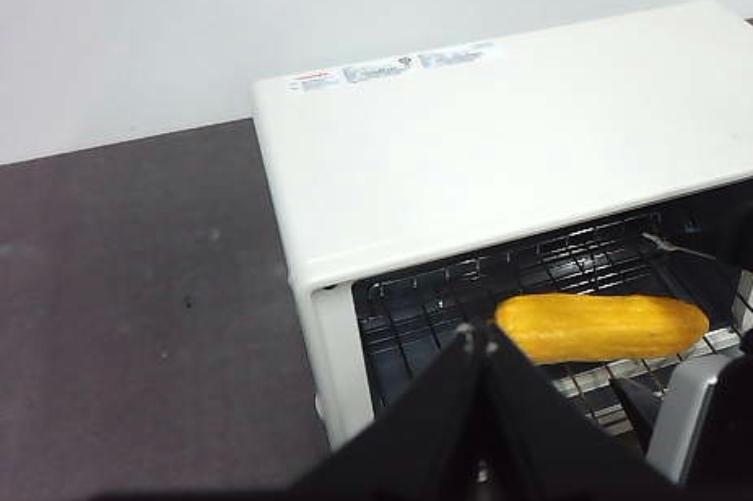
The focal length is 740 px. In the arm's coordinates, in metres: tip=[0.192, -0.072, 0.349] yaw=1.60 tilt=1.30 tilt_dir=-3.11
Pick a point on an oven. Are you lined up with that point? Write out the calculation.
Oven: pixel (566, 132)
Spot straight below the gripper: below the image
Gap right in the image ≈ 0.048 m
Gap up in the image ≈ 0.293 m
Image right, in the arm's axes = (cos(yaw), sin(yaw)) = (cos(1.60), sin(1.60)) = (-0.029, 1.000)
Image up, in the arm's axes = (-sin(yaw), cos(yaw)) = (-1.000, -0.029)
Move = gap right × image right + gap up × image up = 0.048 × (-0.029, 1.000) + 0.293 × (-1.000, -0.029) = (-0.294, 0.040) m
New position = tip + move = (0.192, -0.072) + (-0.294, 0.040) = (-0.102, -0.032) m
Length of the move = √((-0.294)² + 0.040²) = 0.297 m
Lined up (within 0.02 m)? 0.297 ≥ 0.02, so no
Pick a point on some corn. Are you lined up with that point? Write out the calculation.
Corn: pixel (599, 326)
Spot straight below the gripper: below the image
Gap right in the image ≈ 0.064 m
Gap up in the image ≈ 0.220 m
Image right, in the arm's axes = (cos(yaw), sin(yaw)) = (cos(1.60), sin(1.60)) = (-0.029, 1.000)
Image up, in the arm's axes = (-sin(yaw), cos(yaw)) = (-1.000, -0.029)
Move = gap right × image right + gap up × image up = 0.064 × (-0.029, 1.000) + 0.220 × (-1.000, -0.029) = (-0.222, 0.058) m
New position = tip + move = (0.192, -0.072) + (-0.222, 0.058) = (-0.030, -0.014) m
Length of the move = √((-0.222)² + 0.058²) = 0.229 m
Lined up (within 0.02 m)? 0.229 ≥ 0.02, so no
